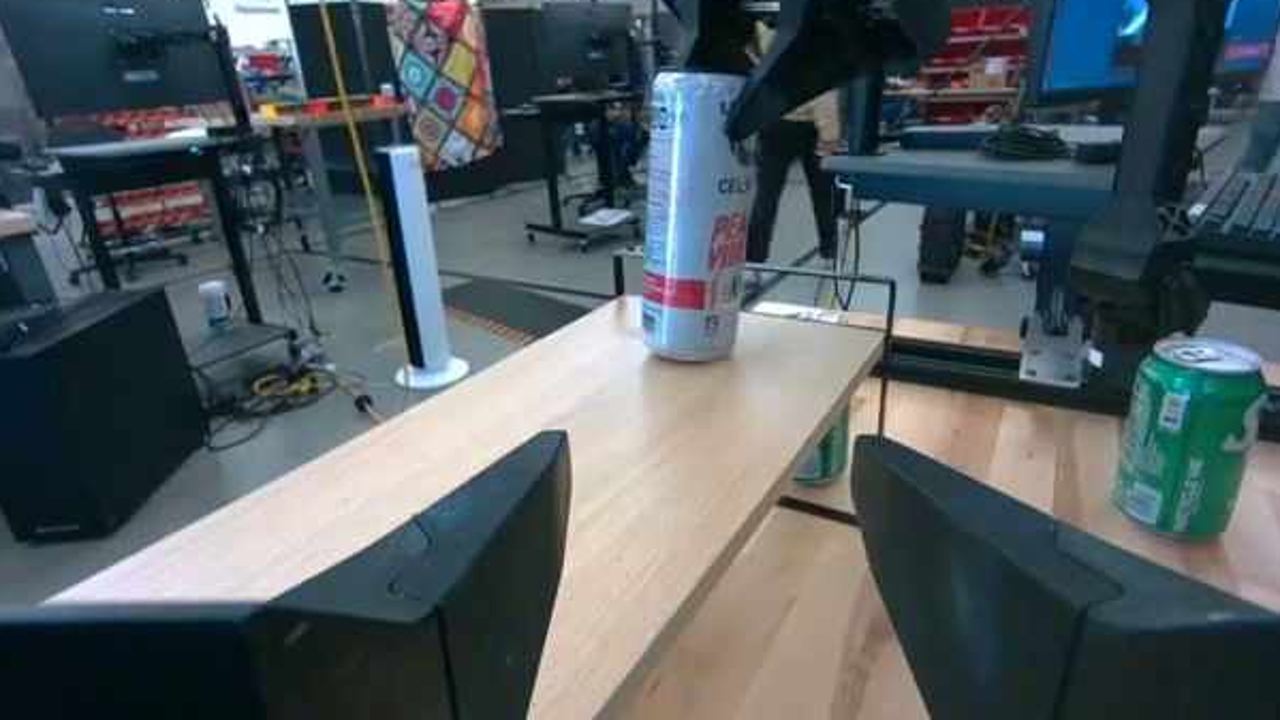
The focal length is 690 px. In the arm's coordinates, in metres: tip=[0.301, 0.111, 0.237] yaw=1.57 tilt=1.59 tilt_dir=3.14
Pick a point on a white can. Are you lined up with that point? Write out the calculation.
White can: at (691, 214)
Where the gripper would land if it went straight down: below the picture
Offset right in the picture ≈ 0.011 m
Offset up in the picture ≈ 0.264 m
Picture right, in the arm's axes = (cos(yaw), sin(yaw)) = (cos(1.57), sin(1.57)) = (0.001, 1.000)
Picture up, in the arm's axes = (-sin(yaw), cos(yaw)) = (-1.000, 0.001)
Move = offset right * picture right + offset up * picture up = 0.011 * (0.001, 1.000) + 0.264 * (-1.000, 0.001) = (-0.264, 0.011) m
New position = tip + move = (0.301, 0.111) + (-0.264, 0.011) = (0.037, 0.122) m
Length of the move = sqrt((-0.264)^2 + 0.011^2) = 0.264 m
Lined up (within 0.02 m)? 0.264 >= 0.02, so no
